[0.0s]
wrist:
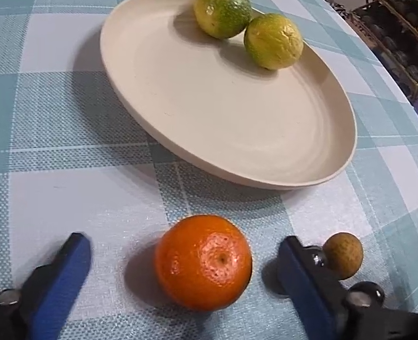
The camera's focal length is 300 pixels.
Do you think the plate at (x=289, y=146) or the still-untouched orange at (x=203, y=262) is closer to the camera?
The still-untouched orange is the nearer one.

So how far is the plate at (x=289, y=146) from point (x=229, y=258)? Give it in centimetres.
Close to 11cm.

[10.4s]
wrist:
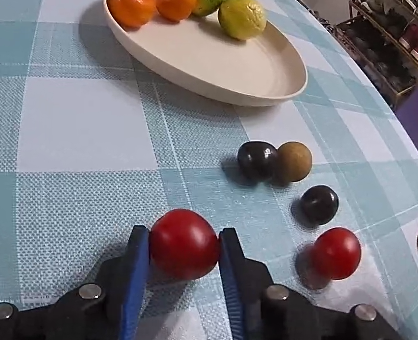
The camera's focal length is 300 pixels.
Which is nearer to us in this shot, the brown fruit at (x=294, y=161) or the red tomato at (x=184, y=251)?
The red tomato, by the look of it.

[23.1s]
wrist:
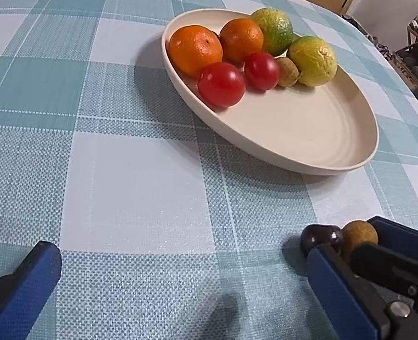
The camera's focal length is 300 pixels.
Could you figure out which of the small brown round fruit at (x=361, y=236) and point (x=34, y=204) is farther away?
The small brown round fruit at (x=361, y=236) is the farther one.

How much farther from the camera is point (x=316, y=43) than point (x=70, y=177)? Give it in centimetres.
9cm, approximately.

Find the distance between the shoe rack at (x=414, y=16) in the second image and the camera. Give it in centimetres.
That's 112cm.

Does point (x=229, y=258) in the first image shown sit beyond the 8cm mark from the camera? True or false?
True.

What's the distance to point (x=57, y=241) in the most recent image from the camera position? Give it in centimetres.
Roughly 12cm from the viewpoint.

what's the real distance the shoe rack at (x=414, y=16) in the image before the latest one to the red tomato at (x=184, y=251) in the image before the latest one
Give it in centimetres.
170cm or so.

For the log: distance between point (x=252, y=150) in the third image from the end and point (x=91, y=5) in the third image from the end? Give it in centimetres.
Approximately 18cm.

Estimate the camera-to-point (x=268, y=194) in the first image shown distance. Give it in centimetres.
The depth is 17cm.

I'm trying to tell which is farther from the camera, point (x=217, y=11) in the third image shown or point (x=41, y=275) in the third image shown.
Looks like point (x=217, y=11) in the third image shown.

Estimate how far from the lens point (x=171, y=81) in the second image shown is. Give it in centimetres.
The depth is 18cm.

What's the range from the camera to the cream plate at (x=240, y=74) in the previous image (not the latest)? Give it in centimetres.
The depth is 24cm.

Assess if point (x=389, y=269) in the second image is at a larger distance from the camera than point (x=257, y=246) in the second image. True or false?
True.

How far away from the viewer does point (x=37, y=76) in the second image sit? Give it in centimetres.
It's 15cm away.

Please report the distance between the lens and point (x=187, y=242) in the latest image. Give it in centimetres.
Point (x=187, y=242) in the latest image sits about 14cm away.

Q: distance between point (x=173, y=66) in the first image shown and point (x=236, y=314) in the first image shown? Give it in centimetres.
Around 15cm, point to point.

